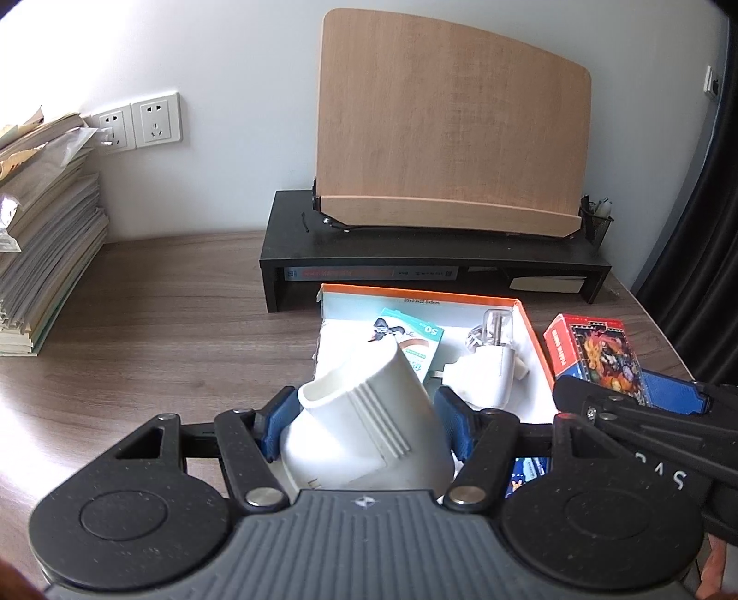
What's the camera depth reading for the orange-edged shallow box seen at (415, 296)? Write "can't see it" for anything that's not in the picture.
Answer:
14.6 inches
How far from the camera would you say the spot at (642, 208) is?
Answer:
23.8 inches
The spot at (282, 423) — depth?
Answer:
4.3 inches
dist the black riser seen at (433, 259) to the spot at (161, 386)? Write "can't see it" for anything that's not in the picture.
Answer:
12.9 inches
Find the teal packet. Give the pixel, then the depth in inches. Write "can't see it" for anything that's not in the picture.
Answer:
(415, 346), 13.0 inches
